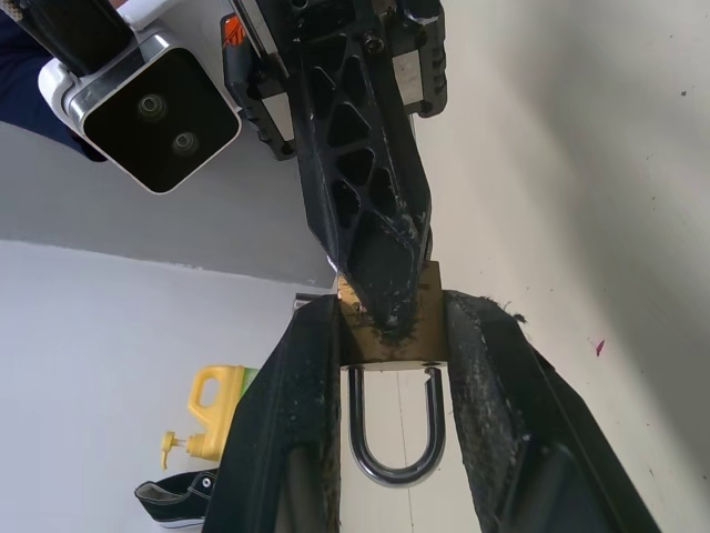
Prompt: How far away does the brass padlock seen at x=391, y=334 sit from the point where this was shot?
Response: 3.7 in.

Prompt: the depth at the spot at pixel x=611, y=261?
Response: 6.7 in.

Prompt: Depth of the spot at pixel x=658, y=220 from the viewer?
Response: 6.0 in.

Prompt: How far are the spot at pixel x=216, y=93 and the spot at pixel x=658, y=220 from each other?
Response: 6.2 in.

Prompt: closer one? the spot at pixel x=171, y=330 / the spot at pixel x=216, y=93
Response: The spot at pixel x=216, y=93.

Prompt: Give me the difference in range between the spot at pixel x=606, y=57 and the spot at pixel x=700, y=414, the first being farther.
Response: 2.3 in.

